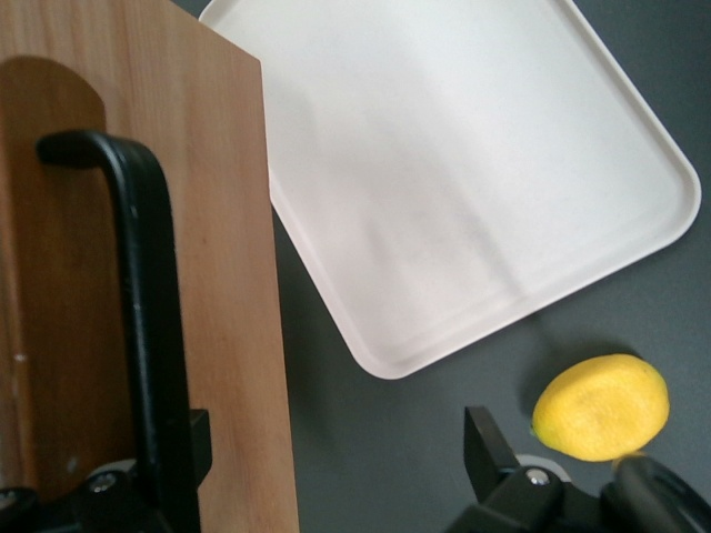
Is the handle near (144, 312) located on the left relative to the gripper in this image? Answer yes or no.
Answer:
yes
